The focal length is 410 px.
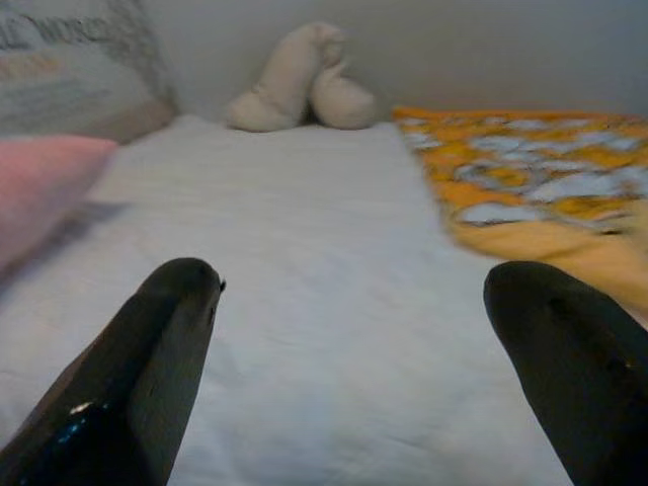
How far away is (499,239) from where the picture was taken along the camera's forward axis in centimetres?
55.9

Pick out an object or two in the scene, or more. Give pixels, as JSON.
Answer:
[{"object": "beige plush toy", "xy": [305, 82]}]

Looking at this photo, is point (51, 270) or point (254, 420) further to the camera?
point (51, 270)

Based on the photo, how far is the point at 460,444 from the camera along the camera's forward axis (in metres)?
0.332

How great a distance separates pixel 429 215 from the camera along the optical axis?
2.205ft

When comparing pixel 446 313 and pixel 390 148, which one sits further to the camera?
pixel 390 148

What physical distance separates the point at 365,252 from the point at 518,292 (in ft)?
1.558

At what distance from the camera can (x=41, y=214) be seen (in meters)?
0.531

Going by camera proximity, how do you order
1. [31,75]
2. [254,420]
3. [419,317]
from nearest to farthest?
1. [254,420]
2. [419,317]
3. [31,75]

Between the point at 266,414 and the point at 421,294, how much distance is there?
220mm

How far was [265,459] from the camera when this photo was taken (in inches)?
13.03

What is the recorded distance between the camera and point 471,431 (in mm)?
337

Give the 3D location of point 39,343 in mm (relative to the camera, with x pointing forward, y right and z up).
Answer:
(403, -273, -99)

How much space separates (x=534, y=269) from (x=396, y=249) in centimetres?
48.2

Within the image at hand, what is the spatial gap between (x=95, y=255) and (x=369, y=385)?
1.342 feet

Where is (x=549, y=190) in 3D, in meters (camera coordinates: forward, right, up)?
(0.734, 0.406, 0.090)

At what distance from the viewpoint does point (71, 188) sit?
1.920 ft

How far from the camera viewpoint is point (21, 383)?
0.368m
